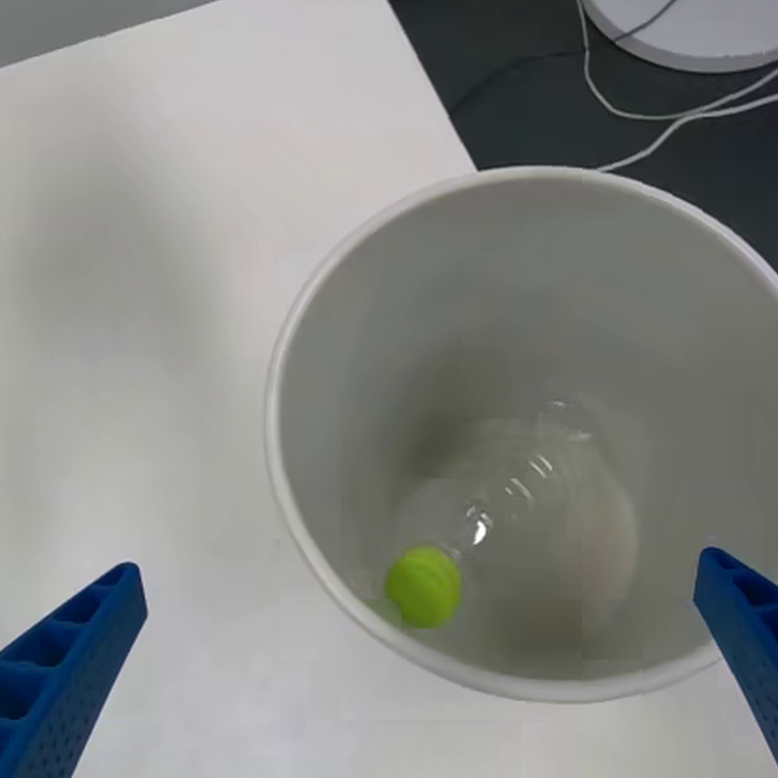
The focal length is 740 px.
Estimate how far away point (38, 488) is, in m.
0.507
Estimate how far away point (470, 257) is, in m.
0.350
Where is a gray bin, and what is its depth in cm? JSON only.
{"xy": [340, 323], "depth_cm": 31.7}
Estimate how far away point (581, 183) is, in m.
0.311
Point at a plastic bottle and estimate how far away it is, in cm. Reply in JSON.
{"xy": [505, 513], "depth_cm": 48.3}
